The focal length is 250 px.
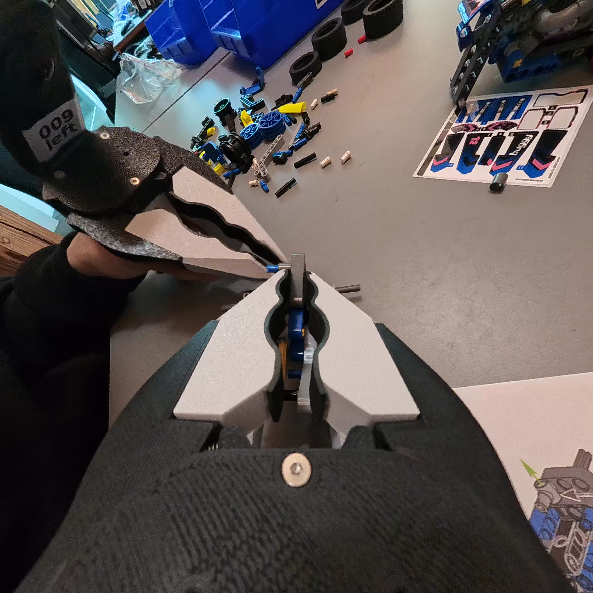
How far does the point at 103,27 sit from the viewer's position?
248.0 centimetres

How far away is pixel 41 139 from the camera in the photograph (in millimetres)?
141

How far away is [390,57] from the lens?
0.271m

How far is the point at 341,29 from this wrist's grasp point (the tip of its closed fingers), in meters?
0.363

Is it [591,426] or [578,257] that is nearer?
[591,426]

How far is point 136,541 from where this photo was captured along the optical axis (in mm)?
41

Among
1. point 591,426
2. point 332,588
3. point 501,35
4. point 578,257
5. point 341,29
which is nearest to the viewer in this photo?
point 332,588

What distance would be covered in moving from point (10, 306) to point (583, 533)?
1.373 ft

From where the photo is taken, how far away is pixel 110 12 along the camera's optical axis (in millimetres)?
2864

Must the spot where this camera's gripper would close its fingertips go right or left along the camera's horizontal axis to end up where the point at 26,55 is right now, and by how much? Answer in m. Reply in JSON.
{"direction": "left", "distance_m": 0.117}

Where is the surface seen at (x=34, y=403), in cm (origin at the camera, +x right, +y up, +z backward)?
(-21.1, -8.6, -20.0)

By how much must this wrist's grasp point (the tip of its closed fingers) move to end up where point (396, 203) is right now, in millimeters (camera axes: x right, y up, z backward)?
(74, 54, -32)

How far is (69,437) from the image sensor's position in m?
0.199

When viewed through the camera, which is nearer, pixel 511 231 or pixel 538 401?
pixel 538 401

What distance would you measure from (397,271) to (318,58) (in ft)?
1.084

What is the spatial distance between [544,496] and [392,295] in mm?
104

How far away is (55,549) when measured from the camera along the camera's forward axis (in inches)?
1.69

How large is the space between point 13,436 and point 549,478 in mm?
312

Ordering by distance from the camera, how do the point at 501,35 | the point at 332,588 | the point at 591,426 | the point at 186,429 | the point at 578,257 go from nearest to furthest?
the point at 332,588
the point at 186,429
the point at 591,426
the point at 578,257
the point at 501,35

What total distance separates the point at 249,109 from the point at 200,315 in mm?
324

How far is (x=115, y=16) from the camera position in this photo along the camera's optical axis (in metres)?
2.483

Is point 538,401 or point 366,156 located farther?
point 366,156

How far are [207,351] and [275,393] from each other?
2.7cm

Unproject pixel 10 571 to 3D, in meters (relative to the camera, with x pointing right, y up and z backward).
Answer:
(-0.171, -0.165, -0.149)

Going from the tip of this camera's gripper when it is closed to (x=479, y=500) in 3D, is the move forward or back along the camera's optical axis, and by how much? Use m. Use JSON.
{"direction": "back", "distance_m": 0.104}

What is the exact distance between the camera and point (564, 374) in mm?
108

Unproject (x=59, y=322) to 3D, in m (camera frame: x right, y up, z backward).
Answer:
(-0.239, -0.026, -0.251)
